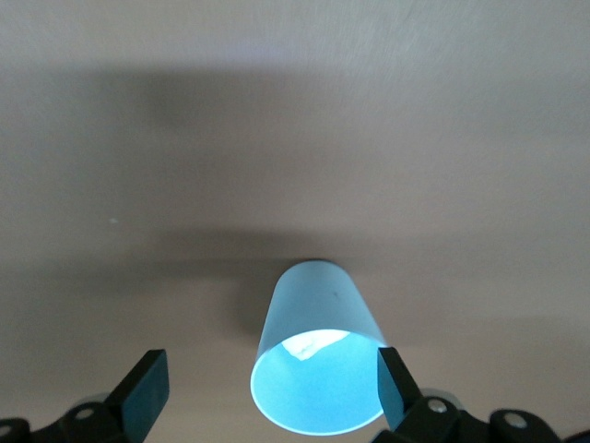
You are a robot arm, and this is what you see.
The distance from the surface at (7, 125) to the surface at (171, 394) is 0.223 m.
A string stretched from the surface at (571, 283) to the surface at (280, 151) would measure 0.226 m.
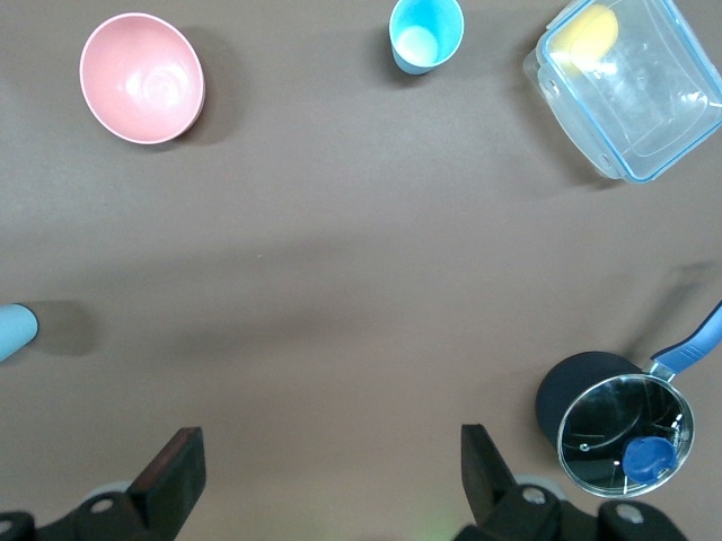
The distance from the surface at (685, 346) to the surface at (18, 317) is 0.815 m.
A string stretched from the surface at (69, 262) to the surface at (521, 493) would measure 0.630 m.
